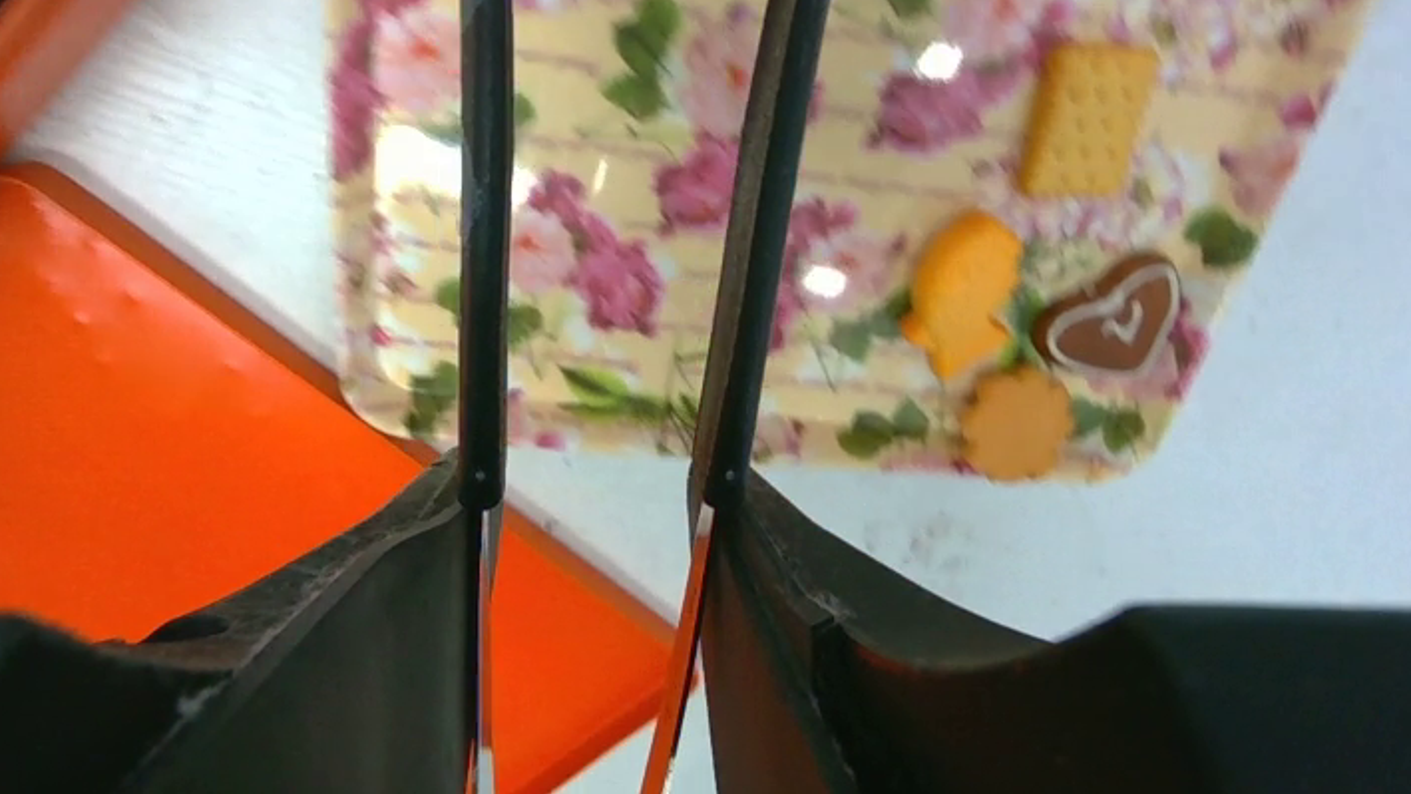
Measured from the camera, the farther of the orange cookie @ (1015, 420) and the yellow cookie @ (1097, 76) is the orange cookie.
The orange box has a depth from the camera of 31.4 cm.
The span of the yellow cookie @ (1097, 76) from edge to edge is 3.4 cm.
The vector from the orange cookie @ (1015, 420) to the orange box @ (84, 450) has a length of 33.8 cm.
